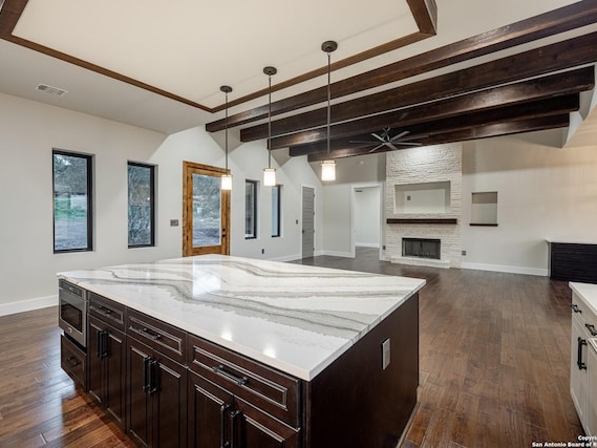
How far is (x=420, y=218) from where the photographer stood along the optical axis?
26.4 feet

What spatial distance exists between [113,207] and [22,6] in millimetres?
3119

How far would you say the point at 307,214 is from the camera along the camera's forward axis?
9.29 meters

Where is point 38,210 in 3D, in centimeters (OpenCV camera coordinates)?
(-347, -18, 388)

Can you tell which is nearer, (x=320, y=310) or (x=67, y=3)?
(x=320, y=310)

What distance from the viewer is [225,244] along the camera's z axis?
6.50 m

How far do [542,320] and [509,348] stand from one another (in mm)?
1232

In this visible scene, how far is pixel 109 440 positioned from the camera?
1.73m

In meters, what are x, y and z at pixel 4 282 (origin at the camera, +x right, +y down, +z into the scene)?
(-3.70, 0.74, 3.65)

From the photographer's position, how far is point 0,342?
2910 mm

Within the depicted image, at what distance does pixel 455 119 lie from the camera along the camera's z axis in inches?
228

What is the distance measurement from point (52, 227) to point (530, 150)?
9013mm

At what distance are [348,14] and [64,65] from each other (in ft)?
8.88

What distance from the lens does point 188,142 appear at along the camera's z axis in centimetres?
570

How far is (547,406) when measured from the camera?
85.1 inches

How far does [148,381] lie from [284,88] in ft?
10.6

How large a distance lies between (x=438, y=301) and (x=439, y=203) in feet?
13.9

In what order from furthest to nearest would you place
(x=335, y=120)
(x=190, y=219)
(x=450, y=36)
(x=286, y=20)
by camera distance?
(x=190, y=219)
(x=335, y=120)
(x=450, y=36)
(x=286, y=20)

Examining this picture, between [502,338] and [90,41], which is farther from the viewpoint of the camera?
[502,338]

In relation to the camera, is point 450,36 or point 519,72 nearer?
point 450,36

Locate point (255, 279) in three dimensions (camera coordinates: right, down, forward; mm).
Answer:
(-301, 382, 2065)

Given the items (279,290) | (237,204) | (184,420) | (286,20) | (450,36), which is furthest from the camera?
(237,204)

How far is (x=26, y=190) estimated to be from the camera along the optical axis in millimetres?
3770
